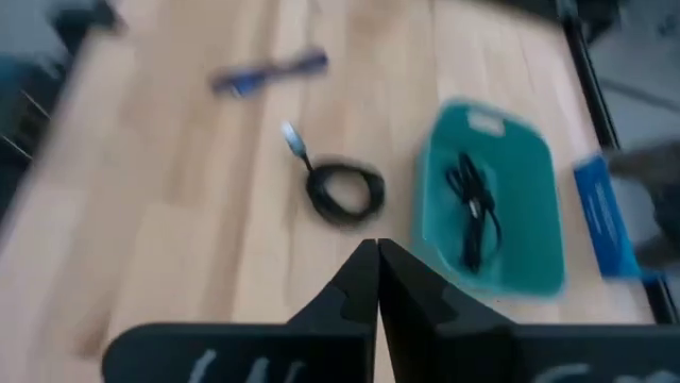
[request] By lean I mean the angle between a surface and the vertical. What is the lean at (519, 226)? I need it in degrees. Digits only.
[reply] 10
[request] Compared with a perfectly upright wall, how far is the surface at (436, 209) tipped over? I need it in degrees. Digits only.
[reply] 89
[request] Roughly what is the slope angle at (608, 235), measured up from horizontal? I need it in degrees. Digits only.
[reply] 87
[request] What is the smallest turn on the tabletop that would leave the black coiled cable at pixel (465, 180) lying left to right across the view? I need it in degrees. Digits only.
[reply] 88
